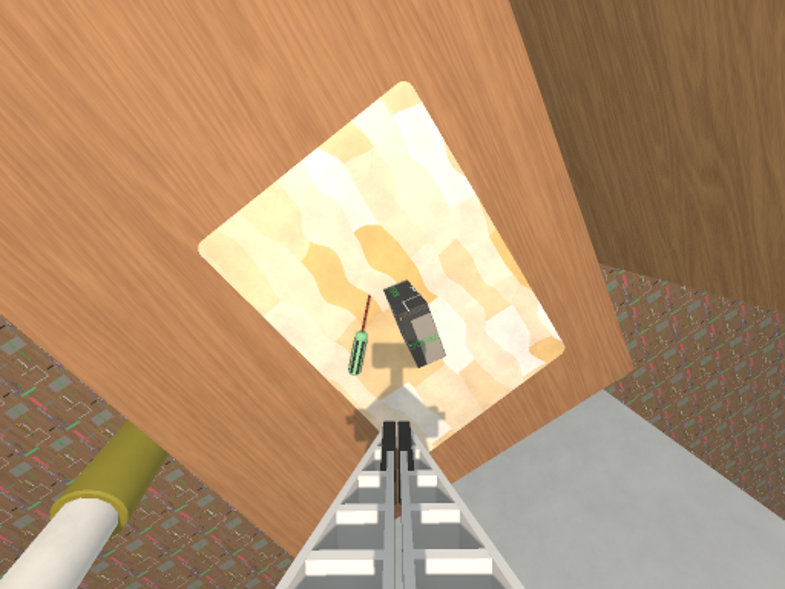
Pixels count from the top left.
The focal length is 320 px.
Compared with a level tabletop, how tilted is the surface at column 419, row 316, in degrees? 1
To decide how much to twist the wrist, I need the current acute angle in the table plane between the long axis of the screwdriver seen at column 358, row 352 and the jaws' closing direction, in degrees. 77
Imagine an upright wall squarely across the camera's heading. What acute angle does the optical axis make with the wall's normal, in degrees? 70
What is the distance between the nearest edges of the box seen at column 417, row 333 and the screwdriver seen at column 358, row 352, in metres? 0.018
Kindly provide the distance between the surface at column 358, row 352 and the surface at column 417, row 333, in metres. 0.116
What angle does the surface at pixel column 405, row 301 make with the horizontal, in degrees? 90
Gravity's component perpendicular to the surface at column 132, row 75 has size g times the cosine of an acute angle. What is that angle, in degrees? 0
